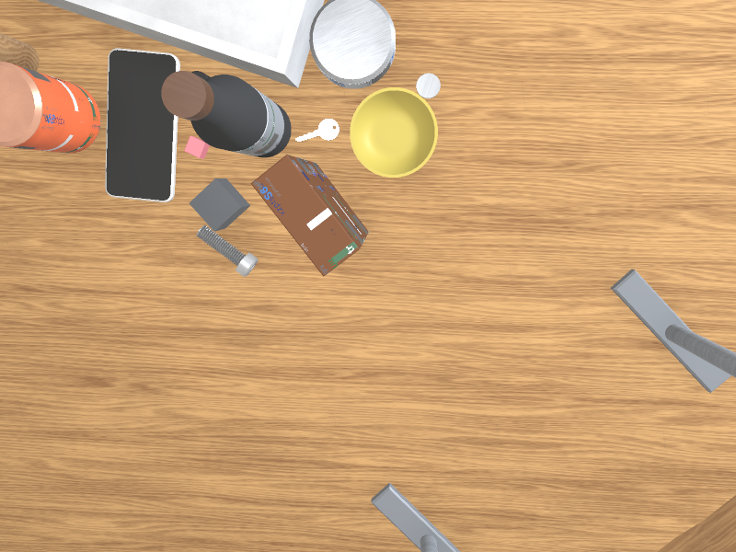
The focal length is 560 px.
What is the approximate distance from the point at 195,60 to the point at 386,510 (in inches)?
21.29

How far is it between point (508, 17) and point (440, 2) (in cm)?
7.1

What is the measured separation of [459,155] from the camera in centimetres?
59.5

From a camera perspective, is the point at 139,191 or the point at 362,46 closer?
the point at 362,46

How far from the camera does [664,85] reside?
0.574 m

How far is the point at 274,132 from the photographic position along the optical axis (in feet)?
1.715

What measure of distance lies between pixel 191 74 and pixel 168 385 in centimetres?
39.9

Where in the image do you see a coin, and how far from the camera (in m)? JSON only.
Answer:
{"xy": [428, 86], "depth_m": 0.583}

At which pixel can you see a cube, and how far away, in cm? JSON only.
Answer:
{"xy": [197, 147], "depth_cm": 58.8}

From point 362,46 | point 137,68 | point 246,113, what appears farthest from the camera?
point 137,68

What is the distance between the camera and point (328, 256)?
44.5 centimetres

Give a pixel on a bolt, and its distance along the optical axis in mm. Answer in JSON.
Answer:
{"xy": [228, 251], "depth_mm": 602}

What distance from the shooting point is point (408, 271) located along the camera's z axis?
61.7 cm

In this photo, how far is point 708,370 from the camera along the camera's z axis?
1.991 ft

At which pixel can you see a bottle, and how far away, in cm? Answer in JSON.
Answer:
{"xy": [228, 113], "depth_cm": 42.3}

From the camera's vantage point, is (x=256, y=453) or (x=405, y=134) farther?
(x=256, y=453)

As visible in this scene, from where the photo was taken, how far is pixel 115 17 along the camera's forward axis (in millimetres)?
520

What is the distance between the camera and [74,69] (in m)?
0.599

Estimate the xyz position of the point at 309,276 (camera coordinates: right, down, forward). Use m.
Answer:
(-0.065, 0.001, 0.623)

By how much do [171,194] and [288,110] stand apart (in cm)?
15.5

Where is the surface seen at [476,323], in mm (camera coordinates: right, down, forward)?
(120, 52, 623)
